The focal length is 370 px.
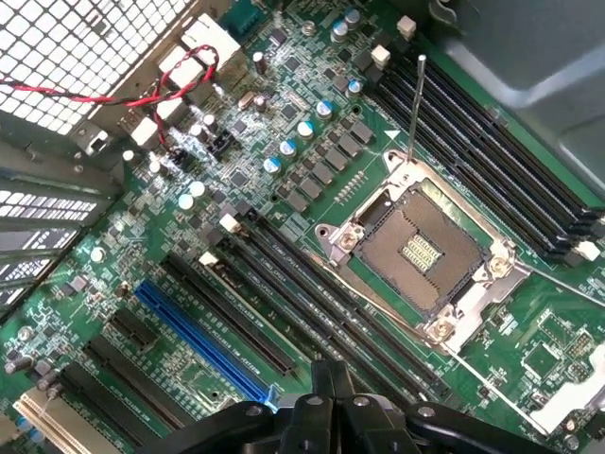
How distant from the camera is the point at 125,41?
153 millimetres

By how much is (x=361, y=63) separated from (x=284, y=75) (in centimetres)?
4.3

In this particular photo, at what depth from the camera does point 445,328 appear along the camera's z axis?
0.202 metres

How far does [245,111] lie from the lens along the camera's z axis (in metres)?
0.206

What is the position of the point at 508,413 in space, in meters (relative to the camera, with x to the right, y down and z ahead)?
(0.116, 0.103, 0.207)

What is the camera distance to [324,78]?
0.207 m

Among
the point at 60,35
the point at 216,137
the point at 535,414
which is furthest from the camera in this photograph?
the point at 216,137

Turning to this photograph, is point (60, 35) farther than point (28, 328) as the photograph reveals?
No

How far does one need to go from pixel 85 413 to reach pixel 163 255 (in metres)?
0.098

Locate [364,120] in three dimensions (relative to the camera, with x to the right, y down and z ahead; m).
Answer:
(0.035, -0.062, 0.207)

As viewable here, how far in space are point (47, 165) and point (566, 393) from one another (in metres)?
0.238

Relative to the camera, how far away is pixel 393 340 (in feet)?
0.669

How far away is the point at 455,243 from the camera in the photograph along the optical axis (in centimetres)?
20.6

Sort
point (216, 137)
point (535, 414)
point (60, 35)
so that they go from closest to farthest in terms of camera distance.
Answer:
point (60, 35) → point (535, 414) → point (216, 137)

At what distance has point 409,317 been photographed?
20.7 centimetres

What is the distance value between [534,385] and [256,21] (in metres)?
0.256

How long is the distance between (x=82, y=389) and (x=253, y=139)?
0.161 metres

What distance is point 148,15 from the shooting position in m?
0.153

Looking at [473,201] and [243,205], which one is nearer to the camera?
[243,205]

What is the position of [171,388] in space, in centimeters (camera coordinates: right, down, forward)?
(-7.2, 8.7, 20.6)

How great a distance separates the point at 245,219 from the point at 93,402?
12.6cm

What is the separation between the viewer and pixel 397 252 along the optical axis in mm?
205

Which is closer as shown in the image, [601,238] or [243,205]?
[243,205]
